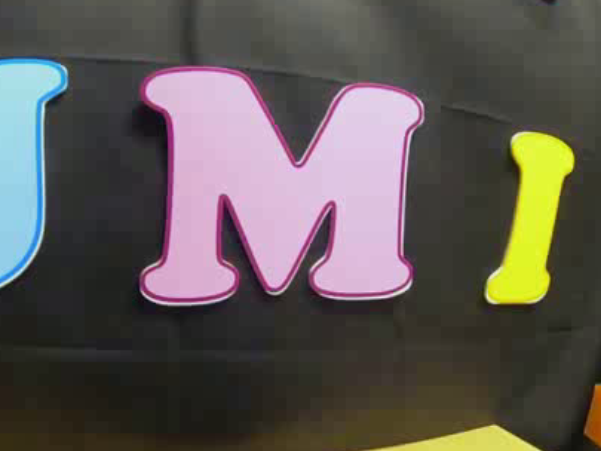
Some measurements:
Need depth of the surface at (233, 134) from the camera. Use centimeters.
approx. 51.6 cm
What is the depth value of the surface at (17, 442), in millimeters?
approx. 503 mm
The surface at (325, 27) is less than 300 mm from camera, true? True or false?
false
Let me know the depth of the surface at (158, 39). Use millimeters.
approx. 483 mm
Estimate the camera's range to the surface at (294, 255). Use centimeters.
approx. 55.8 cm
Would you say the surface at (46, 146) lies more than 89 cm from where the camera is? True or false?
false
